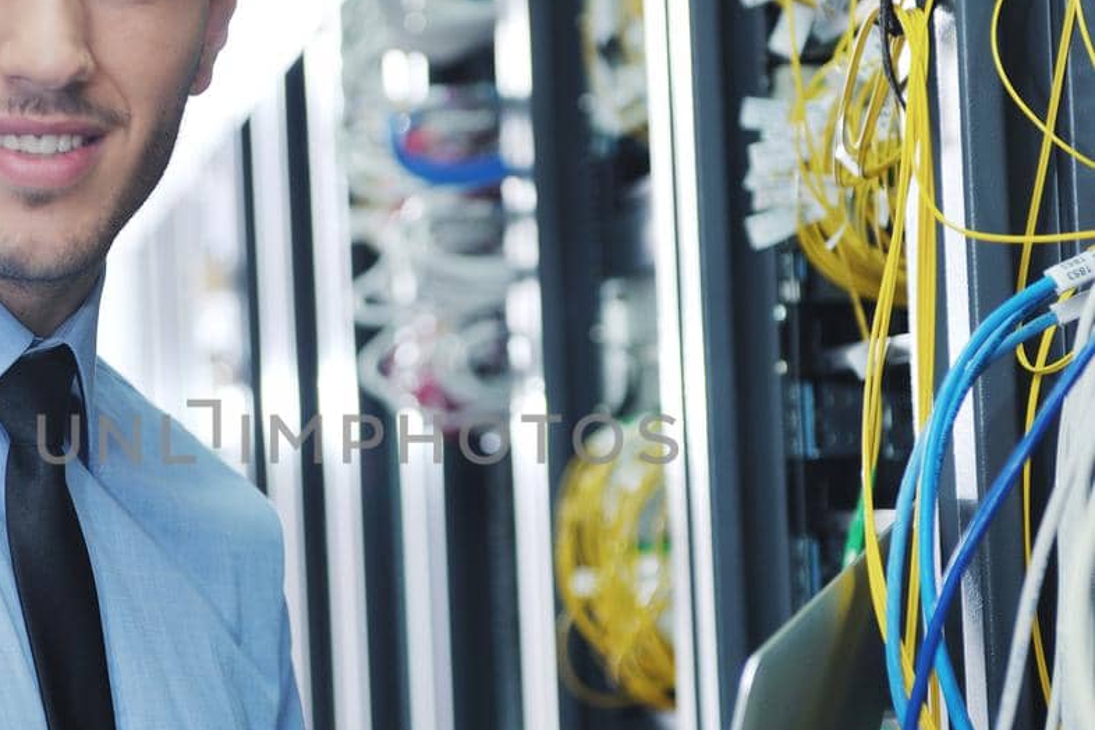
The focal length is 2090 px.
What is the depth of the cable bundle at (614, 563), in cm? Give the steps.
Endpoints: (618, 423), (619, 702)
Actual size: about 29.1 cm
Size in the image = sqrt((619 - 618)^2 + (702 - 423)^2) = 279 px
Depth = focal length * actual size / size in the image = 2090 * 29.1 / 279 = 218.0 cm
